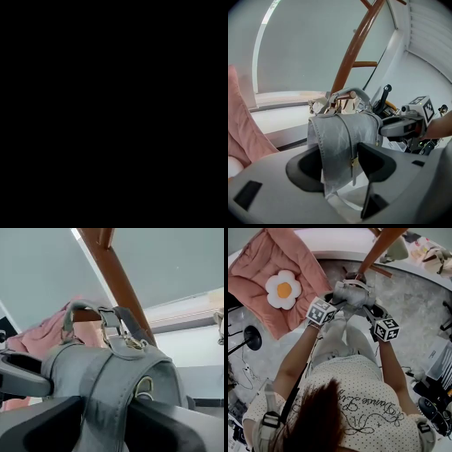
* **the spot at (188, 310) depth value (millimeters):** 870
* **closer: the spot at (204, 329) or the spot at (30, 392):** spot at (30, 392)
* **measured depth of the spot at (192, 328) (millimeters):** 773
